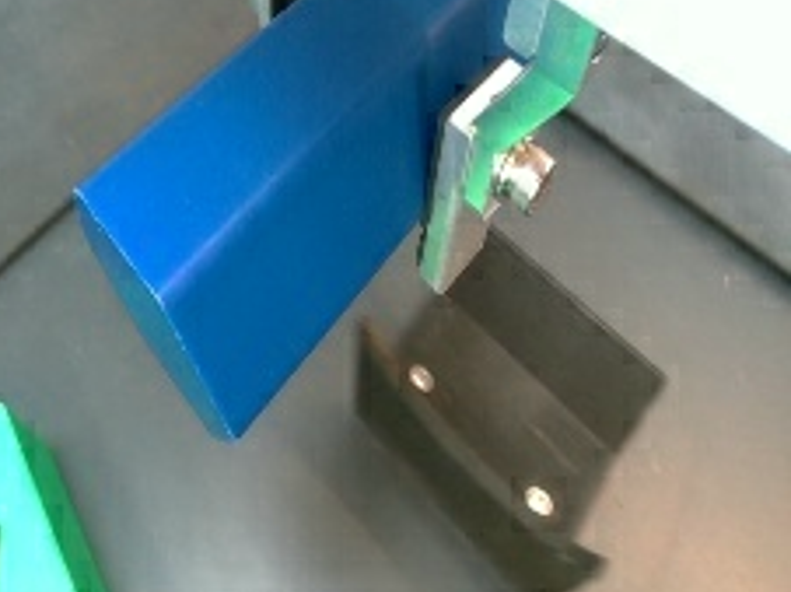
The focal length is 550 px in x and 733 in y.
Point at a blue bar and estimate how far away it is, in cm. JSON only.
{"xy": [239, 225], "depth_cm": 10.1}
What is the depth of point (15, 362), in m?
0.322
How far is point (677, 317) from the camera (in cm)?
32.9
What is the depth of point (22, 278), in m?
0.345
